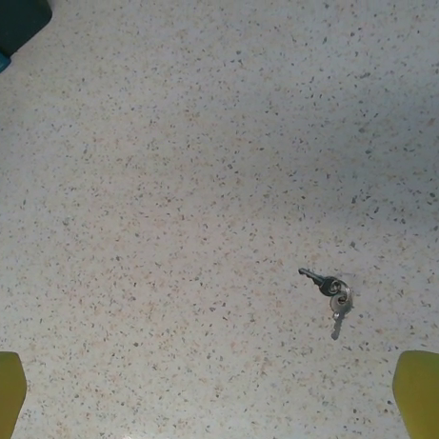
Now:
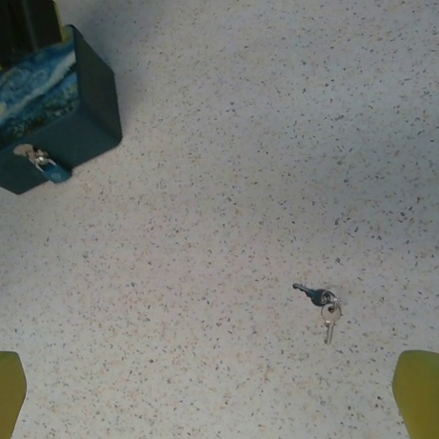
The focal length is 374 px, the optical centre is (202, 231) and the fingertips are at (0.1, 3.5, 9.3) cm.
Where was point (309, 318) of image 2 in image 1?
[315, 308]
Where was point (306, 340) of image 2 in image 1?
[310, 333]
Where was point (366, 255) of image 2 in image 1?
[386, 241]
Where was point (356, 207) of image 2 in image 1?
[378, 183]
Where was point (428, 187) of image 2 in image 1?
out of view
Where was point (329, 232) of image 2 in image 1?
[344, 212]
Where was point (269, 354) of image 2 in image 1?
[267, 346]
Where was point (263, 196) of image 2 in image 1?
[269, 165]
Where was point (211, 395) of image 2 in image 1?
[201, 386]
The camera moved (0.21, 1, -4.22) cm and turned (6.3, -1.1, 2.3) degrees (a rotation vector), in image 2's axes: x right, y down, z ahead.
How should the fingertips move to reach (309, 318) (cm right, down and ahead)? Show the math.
In image 1: (315, 308)
Lens distortion: small
With the camera's turn undone = (315, 308) rotated by (-6.3, 1.1, -2.3) degrees = (330, 348)
Parallax in y = 348 - 318 = 30 px
Pixels from centre = 348 - 231 = 117 px
Depth = (focal length · move down - pixels from centre · move ahead) / parallax = (374 · 1 - 117 · (-4.22)) / 30 = (374 - (-493.74)) / 30 = 867.74 / 30 = 28.9 cm
Right of the camera = (x - centre x) · depth / focal length = (309 - 202) · 28.9 / 374 = 8.3 cm
Down from the camera = (y - centre y) · depth / focal length = (318 - 231) · 28.9 / 374 = 6.7 cm
Offset = (right, down, depth) - fingertips = (8.3, 6.7, 28.9) - (0.1, 3.5, 9.3) = (8.2, 3.2, 19.6) cm
Is that point where the fingertips would close? no
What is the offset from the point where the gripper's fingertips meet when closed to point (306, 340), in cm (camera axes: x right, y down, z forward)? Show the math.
In image 1: (310, 333)
Lens distortion: small
With the camera's turn undone = (310, 333) rotated by (-6.3, 1.1, -2.3) degrees = (327, 375)
Parallax in y = 375 - 340 = 35 px
Pixels from centre = 375 - 231 = 144 px
Depth = (focal length · move down - pixels from centre · move ahead) / parallax = (374 · 1 - 144 · (-4.22)) / 35 = (374 - (-607.68)) / 35 = 981.68 / 35 = 28.0 cm
Right of the camera = (x - centre x) · depth / focal length = (306 - 202) · 28.0 / 374 = 7.8 cm
Down from the camera = (y - centre y) · depth / focal length = (340 - 231) · 28.0 / 374 = 8.2 cm
Offset = (right, down, depth) - fingertips = (7.8, 8.2, 28.0) - (0.1, 3.5, 9.3) = (7.7, 4.7, 18.7) cm
Is that point where the fingertips would close? no
